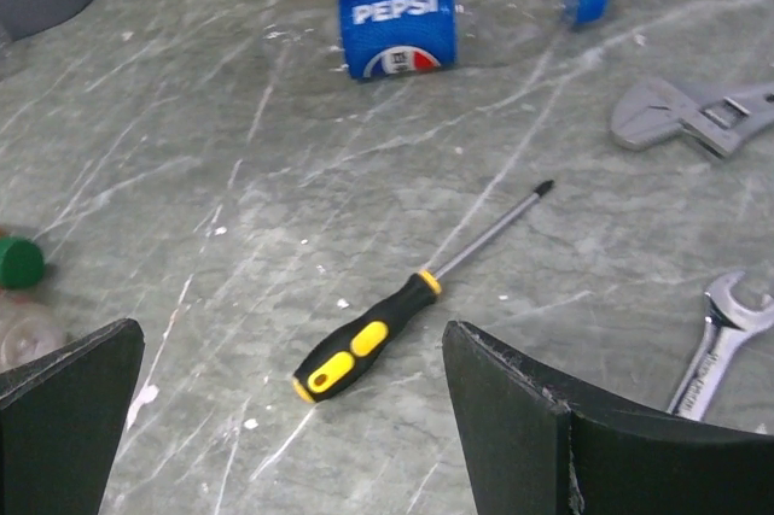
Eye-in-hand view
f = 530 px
> Is the yellow-and-black-handled screwdriver within a radius of 60mm around the gripper fingertips? Reply YES or NO.
NO
> Is the gripper currently to the right of the spanner seen at [714, 112], so that it must move left? Reply YES or NO.
NO
> From fingertips to the blue label seen at [397, 21], what's the distance (mm)? Number only.
276
